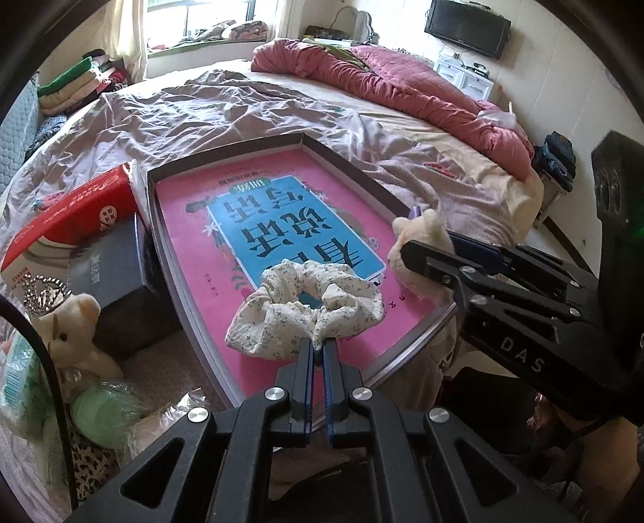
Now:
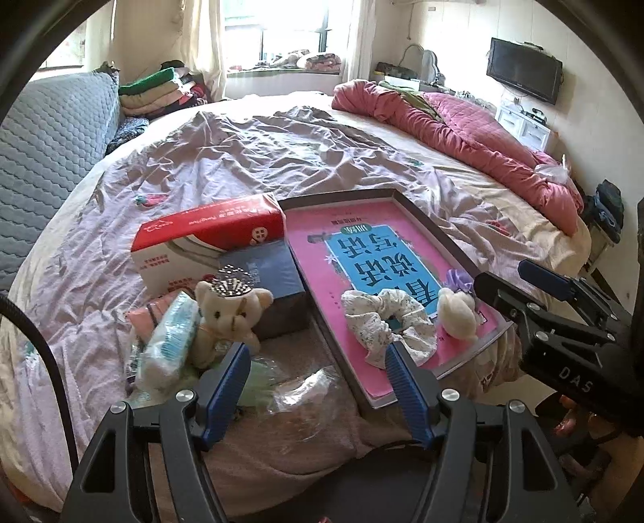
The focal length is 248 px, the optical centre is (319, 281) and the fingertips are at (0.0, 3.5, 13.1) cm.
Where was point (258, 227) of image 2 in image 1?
[105, 207]
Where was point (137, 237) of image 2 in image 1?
[7, 253]
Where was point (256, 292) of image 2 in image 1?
[77, 300]
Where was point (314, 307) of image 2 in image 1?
[173, 301]
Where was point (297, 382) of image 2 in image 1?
[159, 415]
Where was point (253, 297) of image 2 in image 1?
[71, 310]
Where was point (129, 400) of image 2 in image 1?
out of view
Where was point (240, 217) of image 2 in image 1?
[87, 200]
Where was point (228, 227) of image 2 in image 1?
[75, 216]
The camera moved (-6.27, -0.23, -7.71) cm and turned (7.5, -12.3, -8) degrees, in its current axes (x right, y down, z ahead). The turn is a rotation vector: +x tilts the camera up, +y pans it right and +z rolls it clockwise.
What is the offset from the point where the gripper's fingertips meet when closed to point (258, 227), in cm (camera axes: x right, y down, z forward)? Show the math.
In image 1: (105, 207)
Lens distortion: too large to triangulate
Depth ≈ 24.8 cm
Right of the camera ≈ -6.3 cm
Down from the camera ≈ -5.6 cm
From the fingertips = (right, down, depth) - fingertips = (-6.3, -5.6, 24.8) - (0.0, 3.5, 13.1) = (-6.3, -9.1, 11.7) cm
Between the fingers? no
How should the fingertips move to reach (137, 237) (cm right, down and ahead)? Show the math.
In image 1: (7, 253)
Lens distortion: too large to triangulate
Depth ≈ 22.3 cm
Right of the camera ≈ -20.7 cm
Down from the camera ≈ -5.0 cm
From the fingertips = (right, down, depth) - fingertips = (-20.7, -5.0, 22.3) - (0.0, 3.5, 13.1) = (-20.7, -8.5, 9.2) cm
Between the fingers? no
